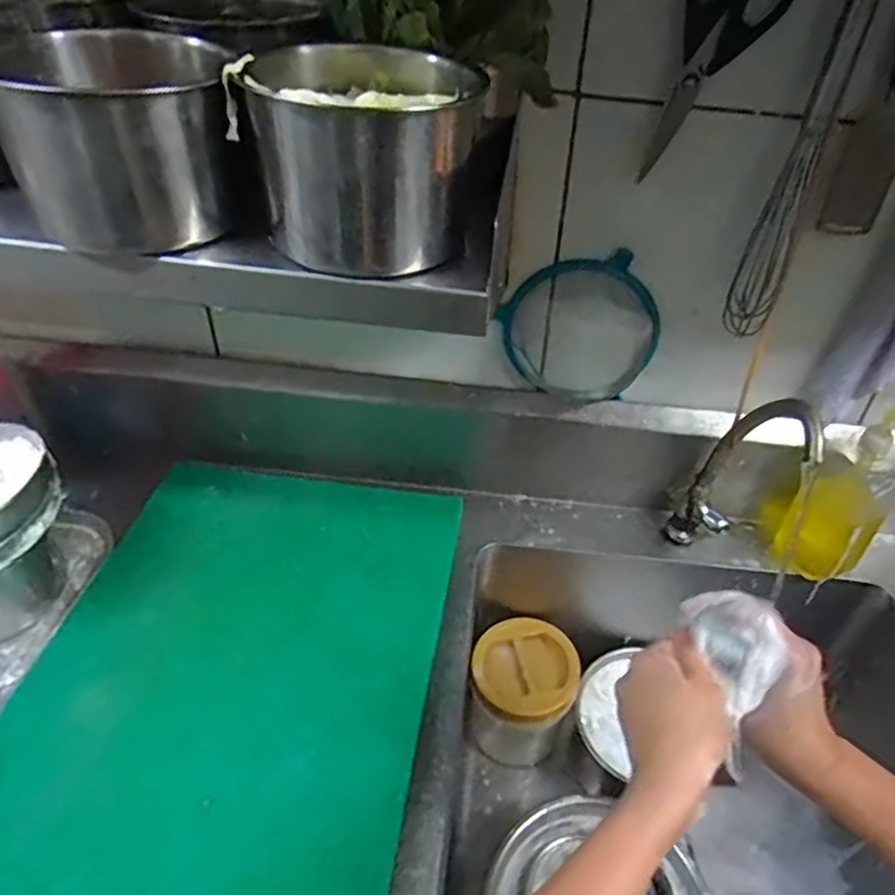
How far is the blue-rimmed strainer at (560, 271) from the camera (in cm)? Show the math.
Endpoints: (495, 319), (660, 319)
Physical size ≈ 18.7 cm
Size in pixels = 660 − 495 = 165 px
Focal length ≈ 690 px
Distance from the camera = focal length × physical size / size in pixels = 690 × 18.7 / 165 = 78.2 cm
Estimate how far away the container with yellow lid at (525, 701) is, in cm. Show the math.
Endpoints: (525, 616), (525, 768)
Physical size ≈ 20.5 cm
Size in pixels = 768 − 616 = 152 px
Distance from the camera = focal length × physical size / size in pixels = 690 × 20.5 / 152 = 93.1 cm
